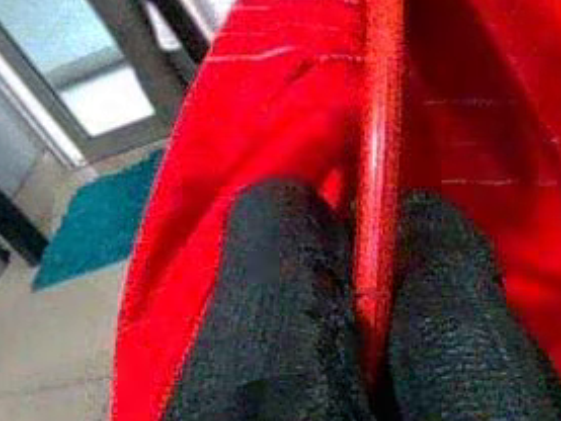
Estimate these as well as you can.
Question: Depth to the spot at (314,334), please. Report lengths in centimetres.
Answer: 6.5 cm

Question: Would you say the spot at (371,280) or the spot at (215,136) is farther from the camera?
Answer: The spot at (215,136)

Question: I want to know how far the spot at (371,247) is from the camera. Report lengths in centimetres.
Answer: 7.3 cm

